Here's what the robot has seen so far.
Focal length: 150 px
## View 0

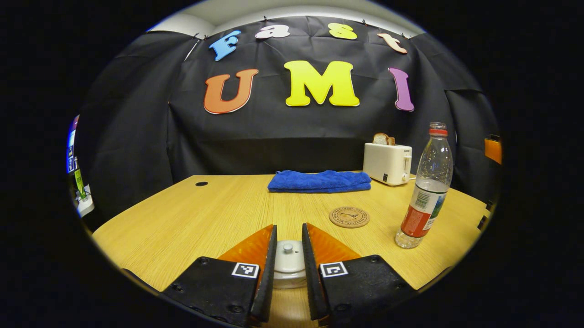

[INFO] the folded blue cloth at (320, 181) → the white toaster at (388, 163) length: 250 millimetres
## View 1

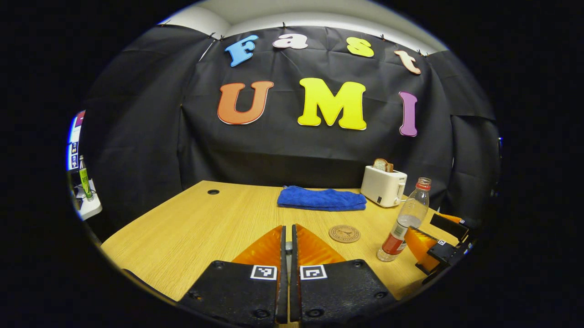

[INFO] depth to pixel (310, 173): 683 millimetres
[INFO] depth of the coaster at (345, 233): 334 millimetres
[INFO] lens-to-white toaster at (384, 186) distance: 478 millimetres
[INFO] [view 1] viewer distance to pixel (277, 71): 640 millimetres
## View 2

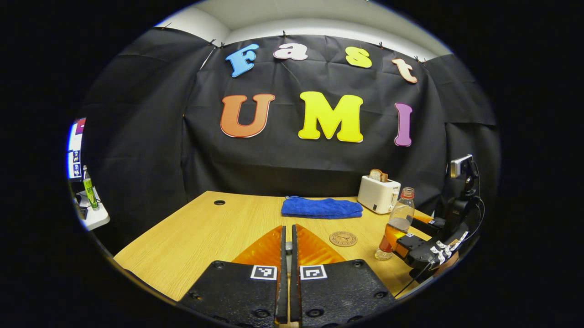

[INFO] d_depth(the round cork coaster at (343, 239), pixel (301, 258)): 288 millimetres
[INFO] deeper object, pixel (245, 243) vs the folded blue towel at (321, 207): the folded blue towel at (321, 207)
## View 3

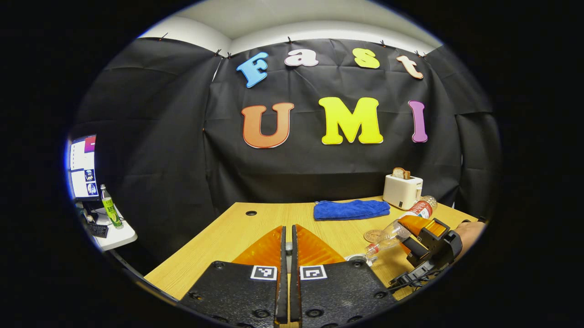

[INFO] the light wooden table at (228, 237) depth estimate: 407 millimetres
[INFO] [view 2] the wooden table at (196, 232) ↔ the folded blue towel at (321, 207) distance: 478 millimetres
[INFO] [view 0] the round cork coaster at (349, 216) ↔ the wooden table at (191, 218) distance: 346 millimetres
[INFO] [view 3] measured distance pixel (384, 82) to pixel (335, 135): 564 millimetres
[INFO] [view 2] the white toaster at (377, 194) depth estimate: 533 millimetres
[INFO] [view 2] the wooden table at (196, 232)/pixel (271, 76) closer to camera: the wooden table at (196, 232)
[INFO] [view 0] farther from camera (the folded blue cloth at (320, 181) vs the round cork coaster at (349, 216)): the folded blue cloth
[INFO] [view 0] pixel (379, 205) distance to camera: 305 millimetres
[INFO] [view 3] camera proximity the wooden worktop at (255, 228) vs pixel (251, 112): the wooden worktop at (255, 228)
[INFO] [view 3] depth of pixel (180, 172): 605 millimetres
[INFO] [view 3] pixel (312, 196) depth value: 740 millimetres
